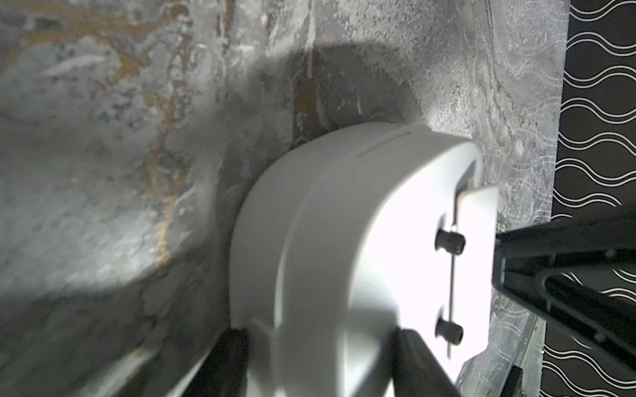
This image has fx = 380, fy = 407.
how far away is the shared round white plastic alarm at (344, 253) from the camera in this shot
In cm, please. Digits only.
8.2
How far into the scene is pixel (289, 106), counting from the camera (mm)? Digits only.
102
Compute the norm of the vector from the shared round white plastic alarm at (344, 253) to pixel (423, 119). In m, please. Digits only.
0.101
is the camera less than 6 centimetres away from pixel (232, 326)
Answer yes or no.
no
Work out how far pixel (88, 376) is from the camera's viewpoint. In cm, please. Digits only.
7.8
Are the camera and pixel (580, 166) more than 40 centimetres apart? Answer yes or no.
yes
